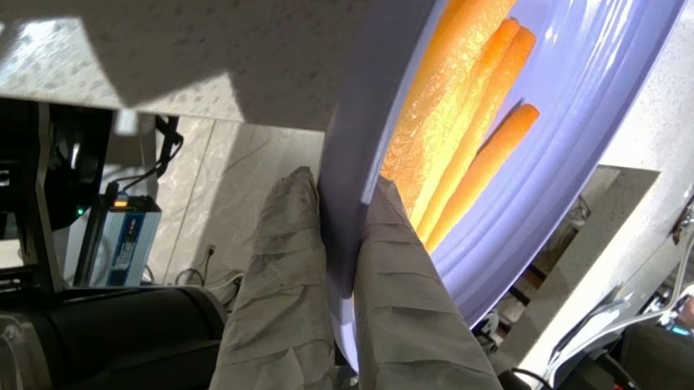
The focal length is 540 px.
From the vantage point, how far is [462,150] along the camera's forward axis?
7.38 inches

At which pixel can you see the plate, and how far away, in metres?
[588, 39], 0.231 metres

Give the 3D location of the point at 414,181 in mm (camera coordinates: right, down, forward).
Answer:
(21, -4, 177)

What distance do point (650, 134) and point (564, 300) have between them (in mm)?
250

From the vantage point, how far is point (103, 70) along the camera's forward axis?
0.521ft

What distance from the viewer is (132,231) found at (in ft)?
2.857

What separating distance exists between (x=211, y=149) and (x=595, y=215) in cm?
86.0

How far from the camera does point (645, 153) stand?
1.861ft

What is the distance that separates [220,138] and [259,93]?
110.4 cm

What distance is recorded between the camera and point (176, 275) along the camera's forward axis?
1.389 meters

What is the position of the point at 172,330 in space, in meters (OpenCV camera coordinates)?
(-0.142, 0.110, 0.426)

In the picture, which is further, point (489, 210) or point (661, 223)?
point (661, 223)

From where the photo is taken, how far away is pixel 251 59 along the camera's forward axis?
0.193 meters

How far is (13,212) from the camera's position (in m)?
0.767

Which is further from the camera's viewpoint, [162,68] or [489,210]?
[489,210]

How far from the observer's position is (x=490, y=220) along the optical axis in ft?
0.792

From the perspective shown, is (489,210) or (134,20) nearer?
(134,20)

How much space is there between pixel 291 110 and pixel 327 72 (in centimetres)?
2.1
